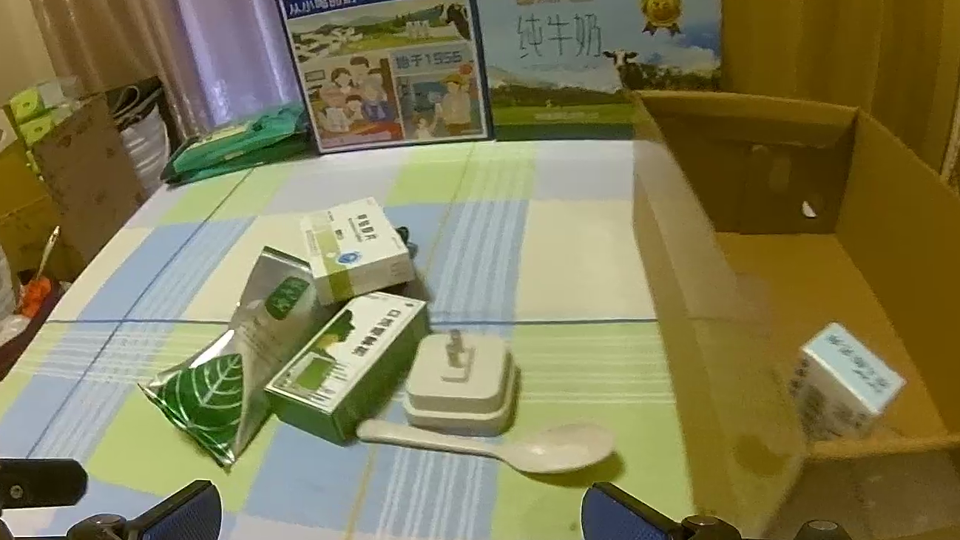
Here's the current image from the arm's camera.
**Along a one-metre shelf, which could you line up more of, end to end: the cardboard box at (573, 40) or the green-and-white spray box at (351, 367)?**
The green-and-white spray box.

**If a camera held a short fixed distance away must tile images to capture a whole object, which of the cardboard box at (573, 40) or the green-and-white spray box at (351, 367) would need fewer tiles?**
The green-and-white spray box.

